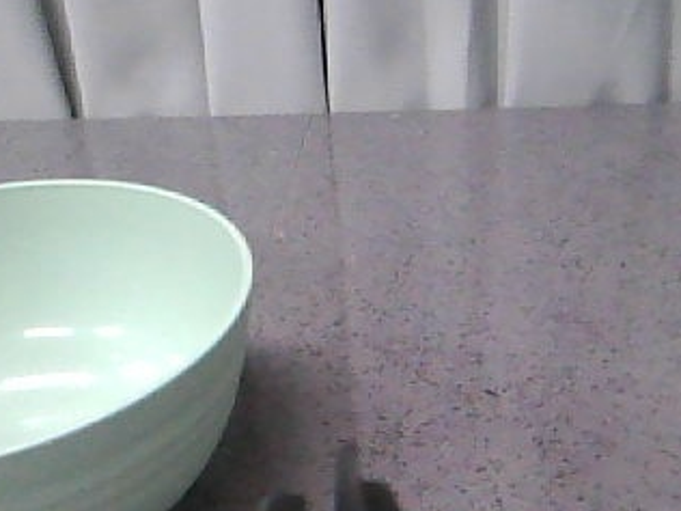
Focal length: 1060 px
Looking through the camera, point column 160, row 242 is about 17.4 in away.
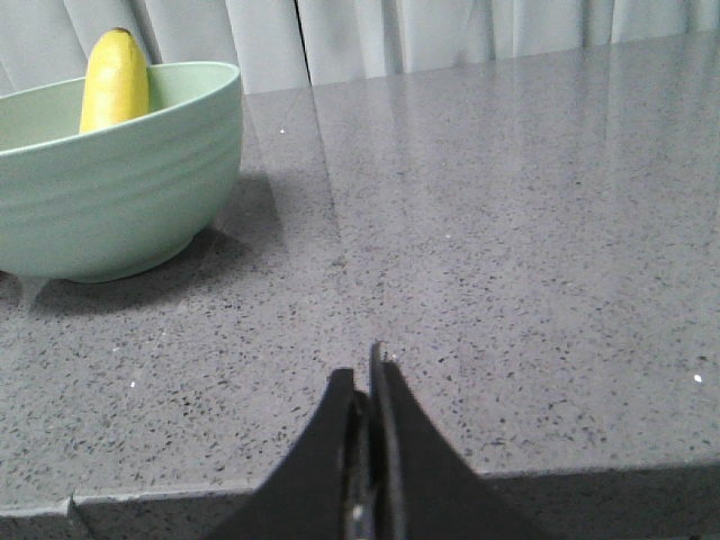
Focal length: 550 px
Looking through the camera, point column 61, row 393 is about 9.7 in away.
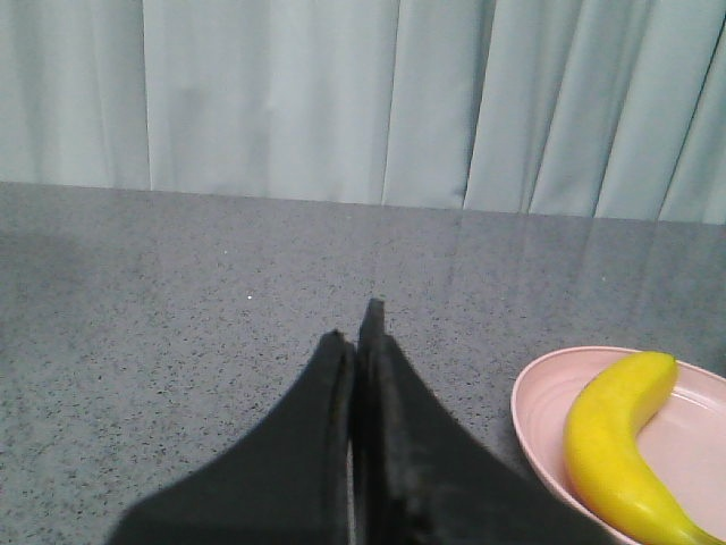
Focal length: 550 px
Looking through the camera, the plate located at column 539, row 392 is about 15.8 in away.
